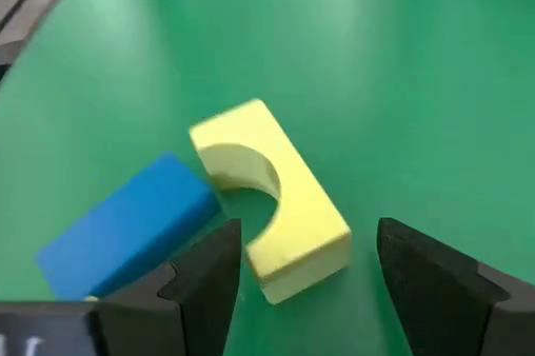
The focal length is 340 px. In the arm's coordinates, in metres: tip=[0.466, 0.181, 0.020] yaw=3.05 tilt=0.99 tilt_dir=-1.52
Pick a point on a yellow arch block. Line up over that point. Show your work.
Yellow arch block: at (300, 206)
Where the gripper would land: (308, 231)
Error right in the image ≈ 0.000 m
Error up in the image ≈ 0.003 m
Image right, in the arm's axes = (cos(yaw), sin(yaw)) = (cos(3.05), sin(3.05)) = (-0.996, 0.091)
Image up, in the arm's axes = (-sin(yaw), cos(yaw)) = (-0.091, -0.996)
Move = error right × image right + error up × image up = 0.000 × (-0.996, 0.091) + 0.003 × (-0.091, -0.996) = (0.000, -0.003) m
Goal = tip + move = (0.466, 0.181) + (0.000, -0.003) = (0.466, 0.178) m
Length of the move = √(0.000² + (-0.003)²) = 0.003 m
Lined up already (within 0.02 m)? 0.003 < 0.02, so yes
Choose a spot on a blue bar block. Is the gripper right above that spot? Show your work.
Blue bar block: at (124, 226)
Where the gripper would land: (308, 231)
Error right in the image ≈ -0.066 m
Error up in the image ≈ 0.007 m
Image right, in the arm's axes = (cos(yaw), sin(yaw)) = (cos(3.05), sin(3.05)) = (-0.996, 0.091)
Image up, in the arm's axes = (-sin(yaw), cos(yaw)) = (-0.091, -0.996)
Move = error right × image right + error up × image up = -0.066 × (-0.996, 0.091) + 0.007 × (-0.091, -0.996) = (0.065, -0.013) m
Goal = tip + move = (0.466, 0.181) + (0.065, -0.013) = (0.531, 0.168) m
Length of the move = √(0.065² + (-0.013)²) = 0.066 m
Lined up (within 0.02 m)? 0.066 ≥ 0.02, so no
